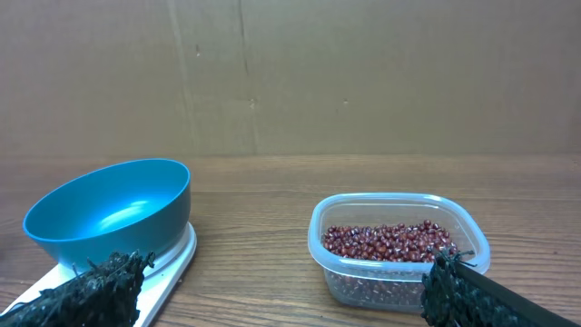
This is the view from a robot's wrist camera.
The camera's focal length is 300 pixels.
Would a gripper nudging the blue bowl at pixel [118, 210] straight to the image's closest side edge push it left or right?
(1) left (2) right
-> 1
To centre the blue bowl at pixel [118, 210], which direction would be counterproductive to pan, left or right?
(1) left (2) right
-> 2
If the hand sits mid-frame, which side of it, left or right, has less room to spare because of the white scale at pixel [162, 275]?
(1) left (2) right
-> 1
